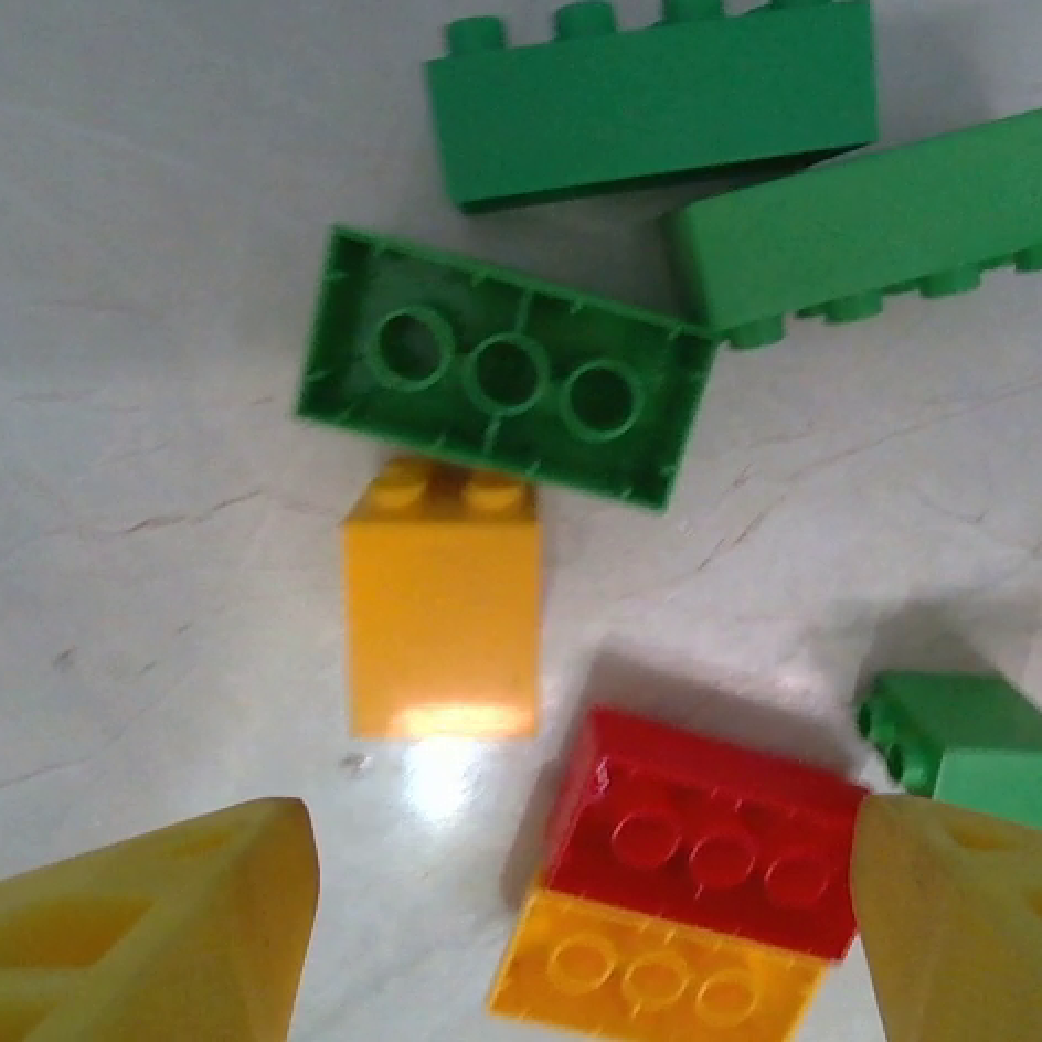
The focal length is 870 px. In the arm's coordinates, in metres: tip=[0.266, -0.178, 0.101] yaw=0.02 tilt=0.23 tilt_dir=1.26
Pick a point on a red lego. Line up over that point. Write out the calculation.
Red lego: at (683, 826)
Where the gripper would land: (553, 646)
Offset right in the image ~ 0.025 m
Offset up in the image ~ -0.042 m
Image right, in the arm's axes = (cos(yaw), sin(yaw)) = (cos(0.02), sin(0.02)) = (1.000, 0.020)
Image up, in the arm's axes = (-sin(yaw), cos(yaw)) = (-0.020, 1.000)
Move = offset right * image right + offset up * image up = 0.025 * (1.000, 0.020) + (-0.042) * (-0.020, 1.000) = (0.026, -0.042) m
Goal = tip + move = (0.266, -0.178) + (0.026, -0.042) = (0.292, -0.220) m
Length of the move = sqrt(0.026**2 + (-0.042)**2) = 0.049 m
Lined up before the move (within 0.02 m)? 0.049 >= 0.02, so no
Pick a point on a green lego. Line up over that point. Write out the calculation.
Green lego: at (447, 356)
Where the gripper would land: (553, 646)
Offset right in the image ~ -0.016 m
Offset up in the image ~ 0.048 m
Image right, in the arm's axes = (cos(yaw), sin(yaw)) = (cos(0.02), sin(0.02)) = (1.000, 0.020)
Image up, in the arm's axes = (-sin(yaw), cos(yaw)) = (-0.020, 1.000)
Move = offset right * image right + offset up * image up = -0.016 * (1.000, 0.020) + 0.048 * (-0.020, 1.000) = (-0.017, 0.048) m
Goal = tip + move = (0.266, -0.178) + (-0.017, 0.048) = (0.249, -0.130) m
Length of the move = sqrt((-0.017)**2 + 0.048**2) = 0.051 m
Lined up before the move (within 0.02 m)? 0.051 >= 0.02, so no
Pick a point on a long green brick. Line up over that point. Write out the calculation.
Long green brick: at (583, 113)
Where the gripper would land: (553, 646)
Offset right in the image ~ 0.005 m
Offset up in the image ~ 0.083 m
Image right, in the arm's axes = (cos(yaw), sin(yaw)) = (cos(0.02), sin(0.02)) = (1.000, 0.020)
Image up, in the arm's axes = (-sin(yaw), cos(yaw)) = (-0.020, 1.000)
Move = offset right * image right + offset up * image up = 0.005 * (1.000, 0.020) + 0.083 * (-0.020, 1.000) = (0.003, 0.083) m
Goal = tip + move = (0.266, -0.178) + (0.003, 0.083) = (0.269, -0.095) m
Length of the move = sqrt(0.003**2 + 0.083**2) = 0.083 m
Lined up before the move (within 0.02 m)? 0.083 >= 0.02, so no
